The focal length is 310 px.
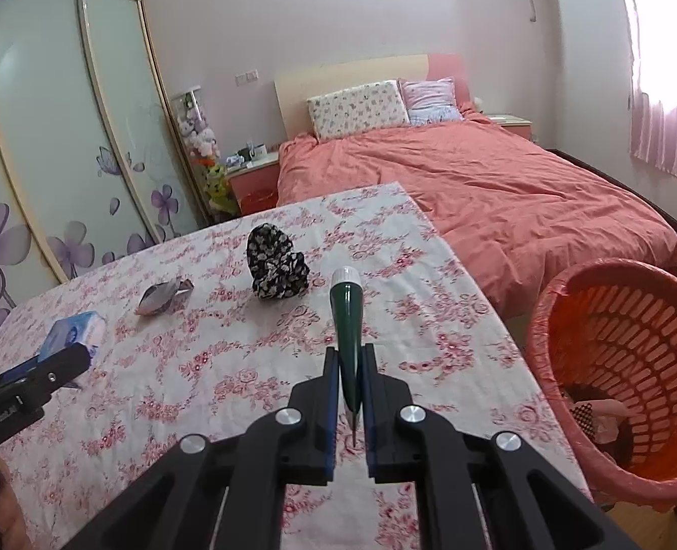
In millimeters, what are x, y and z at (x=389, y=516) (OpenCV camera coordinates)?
(28, 139, 137)

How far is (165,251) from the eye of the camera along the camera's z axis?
0.499 metres

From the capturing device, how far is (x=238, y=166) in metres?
2.089

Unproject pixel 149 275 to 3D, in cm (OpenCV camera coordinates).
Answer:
(-31.1, -0.1, 44.2)

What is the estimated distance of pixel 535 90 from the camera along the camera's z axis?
2132 millimetres

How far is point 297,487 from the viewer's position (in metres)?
0.161

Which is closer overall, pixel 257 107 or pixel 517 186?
pixel 517 186

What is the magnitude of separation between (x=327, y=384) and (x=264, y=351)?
186mm

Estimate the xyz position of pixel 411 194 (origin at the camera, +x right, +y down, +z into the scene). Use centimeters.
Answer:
(26.3, -29.6, 108.4)

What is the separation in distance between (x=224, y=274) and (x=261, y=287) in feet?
0.396

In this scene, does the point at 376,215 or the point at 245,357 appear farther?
the point at 376,215

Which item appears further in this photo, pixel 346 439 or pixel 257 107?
pixel 257 107

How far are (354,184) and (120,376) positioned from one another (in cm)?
112.6

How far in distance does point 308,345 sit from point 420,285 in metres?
0.120

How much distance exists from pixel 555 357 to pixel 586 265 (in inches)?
5.36

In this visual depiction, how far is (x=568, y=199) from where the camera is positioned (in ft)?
2.879

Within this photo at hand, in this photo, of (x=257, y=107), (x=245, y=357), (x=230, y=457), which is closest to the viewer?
(x=230, y=457)

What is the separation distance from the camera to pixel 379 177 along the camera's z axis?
1301 mm

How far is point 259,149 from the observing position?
220.7cm

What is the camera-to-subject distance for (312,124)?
2.151m

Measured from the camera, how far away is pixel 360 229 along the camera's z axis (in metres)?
0.402

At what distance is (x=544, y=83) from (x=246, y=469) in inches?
135.19

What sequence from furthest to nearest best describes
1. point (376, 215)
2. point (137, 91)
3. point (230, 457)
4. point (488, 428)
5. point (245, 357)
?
point (137, 91) → point (376, 215) → point (245, 357) → point (488, 428) → point (230, 457)
